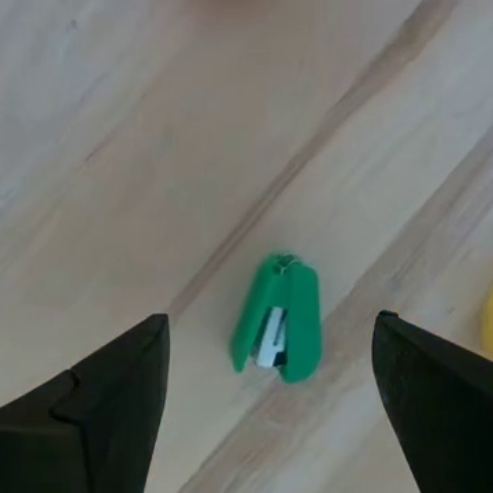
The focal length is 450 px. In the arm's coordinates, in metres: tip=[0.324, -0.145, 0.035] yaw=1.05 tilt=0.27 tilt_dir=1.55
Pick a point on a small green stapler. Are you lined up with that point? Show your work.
Small green stapler: pixel (277, 319)
Where the gripper would land: (228, 282)
Error right in the picture ≈ 0.011 m
Error up in the picture ≈ -0.007 m
Picture right, in the arm's axes = (cos(yaw), sin(yaw)) = (cos(1.05), sin(1.05)) = (0.498, 0.867)
Picture up, in the arm's axes = (-sin(yaw), cos(yaw)) = (-0.867, 0.498)
Move = error right * picture right + error up * picture up = 0.011 * (0.498, 0.867) + (-0.007) * (-0.867, 0.498) = (0.012, 0.006) m
Goal = tip + move = (0.324, -0.145) + (0.012, 0.006) = (0.336, -0.139) m
Length of the move = sqrt(0.012^2 + 0.006^2) = 0.013 m
Lined up (within 0.02 m)? 0.013 < 0.02, so yes
